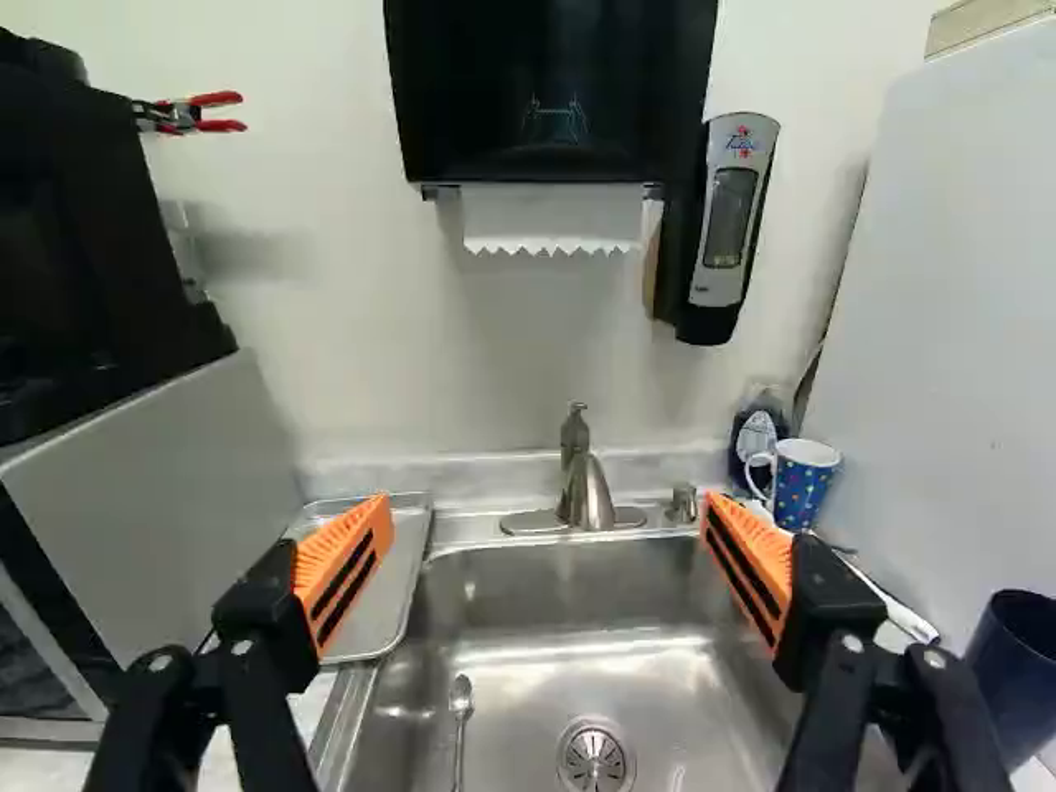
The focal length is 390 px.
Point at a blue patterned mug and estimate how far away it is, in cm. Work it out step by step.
Pixel: (804, 466)
Endpoints: (772, 511), (802, 439)
Apparent size = sqrt((802 - 772)^2 + (511 - 439)^2) = 78 px
Real size ≈ 12.9 cm
Depth = focal length * real size / apparent size = 390 * 12.9 / 78 = 64.5 cm
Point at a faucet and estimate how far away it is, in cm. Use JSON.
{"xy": [584, 504], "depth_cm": 44.6}
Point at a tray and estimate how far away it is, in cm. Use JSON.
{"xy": [372, 631], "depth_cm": 49.3}
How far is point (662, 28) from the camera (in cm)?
34.1
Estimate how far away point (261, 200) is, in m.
0.558
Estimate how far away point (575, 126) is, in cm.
37.0
